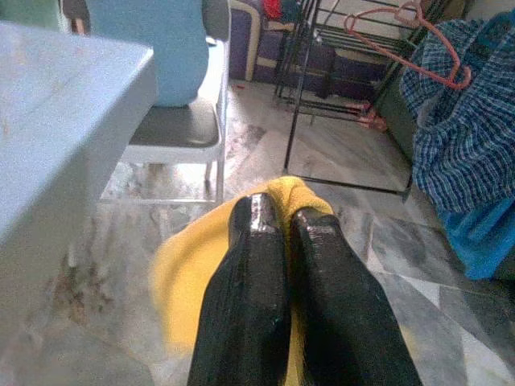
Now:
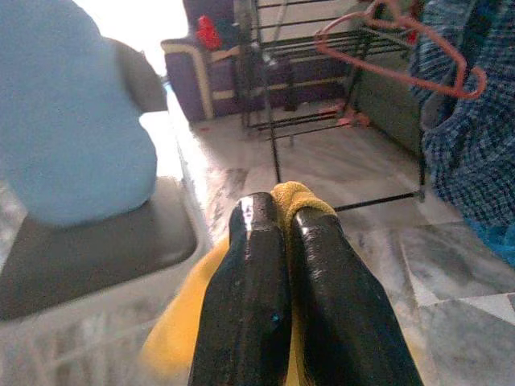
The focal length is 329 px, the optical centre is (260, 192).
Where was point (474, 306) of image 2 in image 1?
[410, 284]
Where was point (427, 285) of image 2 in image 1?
[380, 258]
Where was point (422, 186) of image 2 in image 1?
[407, 188]
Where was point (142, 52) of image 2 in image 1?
out of view
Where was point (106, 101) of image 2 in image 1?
[185, 15]
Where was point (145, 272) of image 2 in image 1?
[175, 144]
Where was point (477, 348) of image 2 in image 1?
[398, 309]
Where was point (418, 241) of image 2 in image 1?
[386, 227]
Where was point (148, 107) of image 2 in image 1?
[212, 33]
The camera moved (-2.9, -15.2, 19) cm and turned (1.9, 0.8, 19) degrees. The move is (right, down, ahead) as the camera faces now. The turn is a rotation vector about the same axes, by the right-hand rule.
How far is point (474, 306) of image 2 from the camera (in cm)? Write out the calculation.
Same point in image 1: (410, 284)
Lens distortion: small
Without the rotation = (410, 284) rotated by (-1.9, -0.8, -19) degrees = (429, 242)
Parallax in y = 242 − 306 = -64 px
Pixels from centre = 242 − 192 = 50 px
Depth = (focal length × move down − pixels from centre × move ahead) / parallax = (329 × (-15.2) − 50 × 19) / (-64) = (-5000.8 − 950) / (-64) = -5950.8 / (-64) = 93.0 cm
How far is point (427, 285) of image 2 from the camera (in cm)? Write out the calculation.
Same point in image 1: (380, 258)
Lens distortion: small
Without the rotation = (380, 258) rotated by (-1.9, -0.8, -19) degrees = (392, 227)
Parallax in y = 227 − 285 = -58 px
Pixels from centre = 227 − 192 = 35 px
Depth = (focal length × move down − pixels from centre × move ahead) / parallax = (329 × (-15.2) − 35 × 19) / (-58) = (-5000.8 − 665) / (-58) = -5665.8 / (-58) = 97.7 cm
